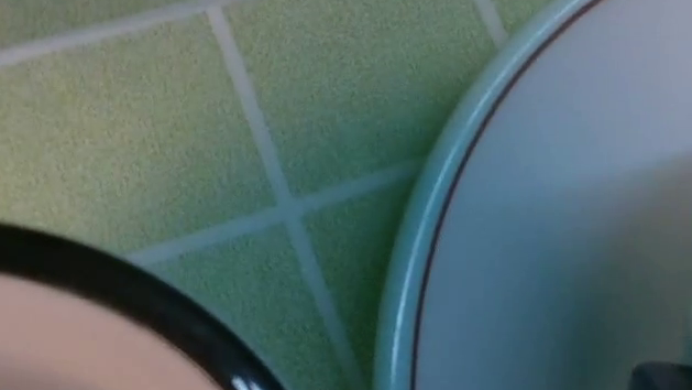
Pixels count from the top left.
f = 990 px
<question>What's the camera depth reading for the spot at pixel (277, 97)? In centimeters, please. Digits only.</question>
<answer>17.4</answer>
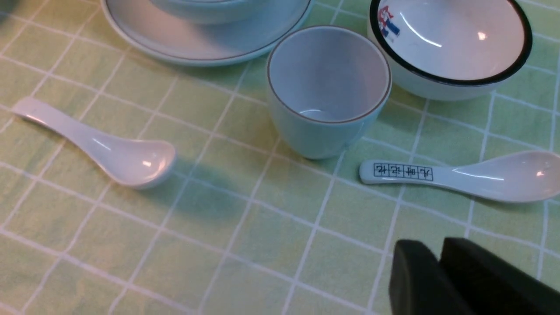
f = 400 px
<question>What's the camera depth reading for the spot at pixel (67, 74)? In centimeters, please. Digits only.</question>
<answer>32.3</answer>
